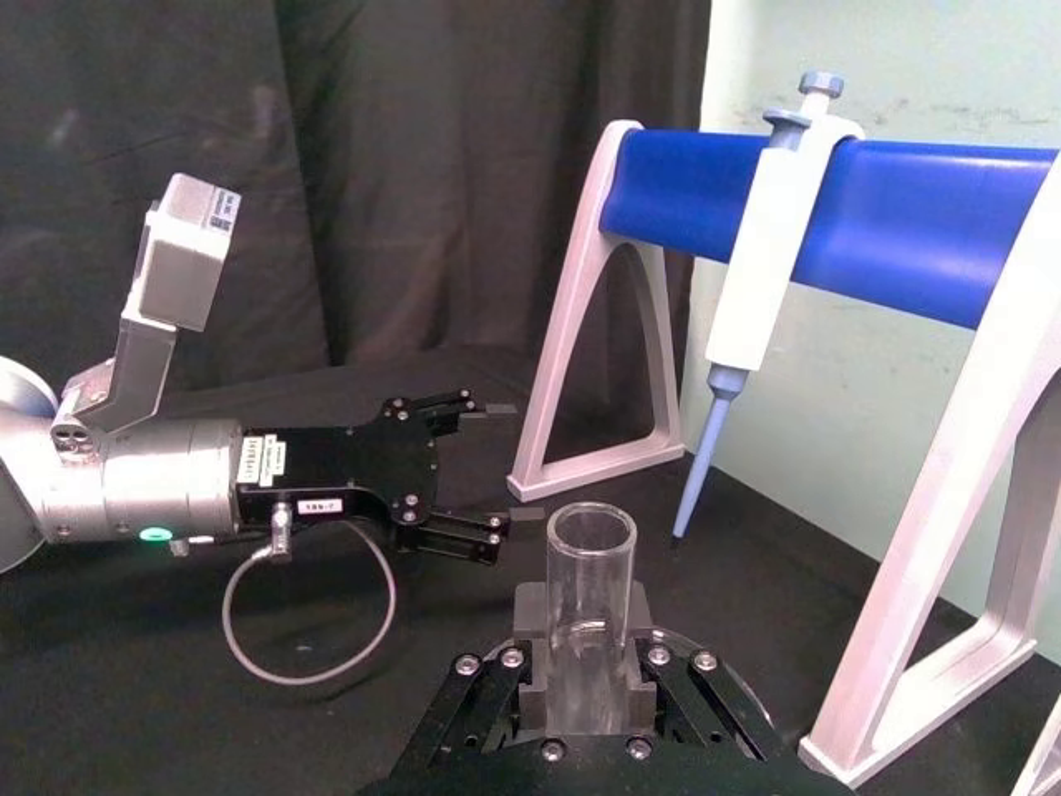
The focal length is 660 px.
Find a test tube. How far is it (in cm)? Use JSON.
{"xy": [591, 534], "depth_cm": 14.1}
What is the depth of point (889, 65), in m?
0.65
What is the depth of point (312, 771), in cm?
30.3
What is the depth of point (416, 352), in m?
0.81
